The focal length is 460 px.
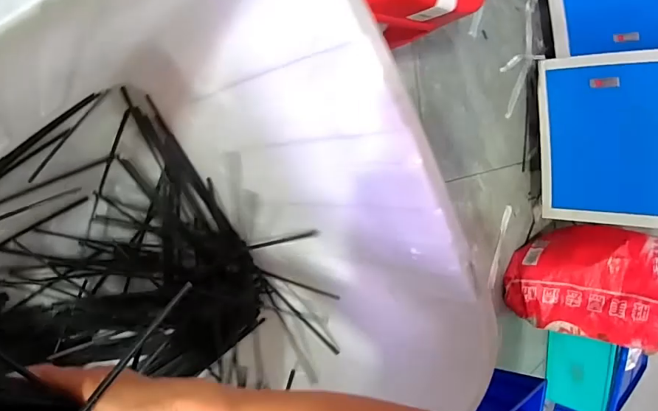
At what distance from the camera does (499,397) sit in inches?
38.78

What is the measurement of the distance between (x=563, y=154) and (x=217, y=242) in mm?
921

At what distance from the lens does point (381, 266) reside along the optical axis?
0.502 metres

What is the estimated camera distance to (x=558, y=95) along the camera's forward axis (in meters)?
1.074

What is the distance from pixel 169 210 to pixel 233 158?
0.517ft

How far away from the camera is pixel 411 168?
375 millimetres

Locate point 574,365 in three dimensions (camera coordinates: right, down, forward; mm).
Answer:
(885, 584, 1394)

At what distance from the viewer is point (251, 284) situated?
697mm

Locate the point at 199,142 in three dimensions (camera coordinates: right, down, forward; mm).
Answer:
(-177, -86, 596)

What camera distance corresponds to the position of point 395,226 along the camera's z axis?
437 mm

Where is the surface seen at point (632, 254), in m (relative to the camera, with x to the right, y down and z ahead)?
(0.819, 0.134, 1.023)

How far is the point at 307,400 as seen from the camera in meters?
0.296

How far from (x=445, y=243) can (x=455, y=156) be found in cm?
76.1

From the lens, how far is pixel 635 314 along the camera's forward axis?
3.257 feet

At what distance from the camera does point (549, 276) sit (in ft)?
3.858
